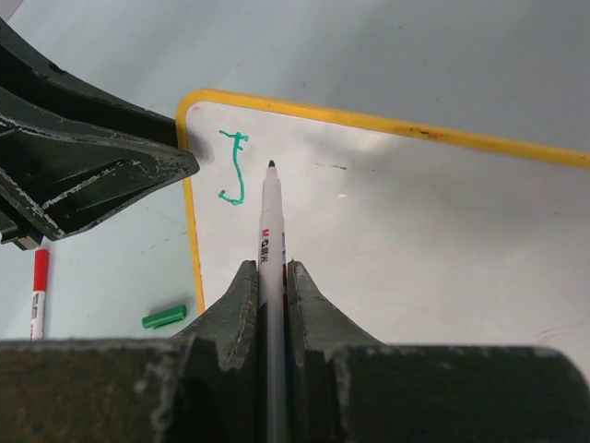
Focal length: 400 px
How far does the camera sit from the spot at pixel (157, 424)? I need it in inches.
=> About 1.2 in from the camera.
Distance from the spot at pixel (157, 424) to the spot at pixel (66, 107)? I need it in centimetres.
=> About 22.0 cm, straight-line.
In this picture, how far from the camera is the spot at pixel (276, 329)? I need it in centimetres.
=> It's about 9.3 cm away.
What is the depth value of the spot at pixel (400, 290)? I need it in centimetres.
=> It's about 23.9 cm away.
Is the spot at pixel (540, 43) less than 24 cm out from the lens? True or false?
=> False
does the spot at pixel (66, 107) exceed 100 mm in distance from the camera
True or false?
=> True
